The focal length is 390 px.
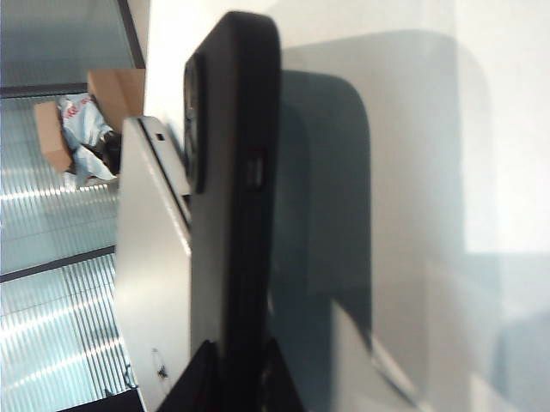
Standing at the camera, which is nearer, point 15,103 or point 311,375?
point 311,375

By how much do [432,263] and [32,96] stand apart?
8.066ft

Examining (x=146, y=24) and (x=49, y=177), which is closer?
(x=49, y=177)

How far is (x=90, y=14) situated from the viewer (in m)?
2.303

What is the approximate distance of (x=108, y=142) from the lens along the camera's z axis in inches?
54.96

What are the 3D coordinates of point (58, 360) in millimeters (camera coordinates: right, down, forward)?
(-1091, 771, 1934)

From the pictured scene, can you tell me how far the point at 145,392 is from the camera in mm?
388

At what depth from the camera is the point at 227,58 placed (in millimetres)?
80

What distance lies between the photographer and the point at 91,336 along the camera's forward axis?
2.013 metres

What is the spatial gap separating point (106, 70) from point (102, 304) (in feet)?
3.960

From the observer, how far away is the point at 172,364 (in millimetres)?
256

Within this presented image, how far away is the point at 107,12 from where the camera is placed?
7.728ft

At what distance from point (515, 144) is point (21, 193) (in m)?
2.323

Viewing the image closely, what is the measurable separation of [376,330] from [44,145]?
153.9cm

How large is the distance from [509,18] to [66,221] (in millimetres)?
2291

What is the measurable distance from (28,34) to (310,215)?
2.587m

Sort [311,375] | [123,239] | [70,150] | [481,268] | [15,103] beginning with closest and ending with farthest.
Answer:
[481,268]
[311,375]
[123,239]
[70,150]
[15,103]

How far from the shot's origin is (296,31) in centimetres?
11.2

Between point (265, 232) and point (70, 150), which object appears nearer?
point (265, 232)

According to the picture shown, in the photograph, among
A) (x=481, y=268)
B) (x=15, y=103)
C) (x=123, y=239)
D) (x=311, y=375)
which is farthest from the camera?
(x=15, y=103)

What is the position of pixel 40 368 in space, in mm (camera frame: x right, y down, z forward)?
(-1158, 795, 1894)

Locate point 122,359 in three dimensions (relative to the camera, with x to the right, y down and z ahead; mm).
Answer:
(-829, 813, 2065)

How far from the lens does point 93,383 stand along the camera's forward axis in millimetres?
1987
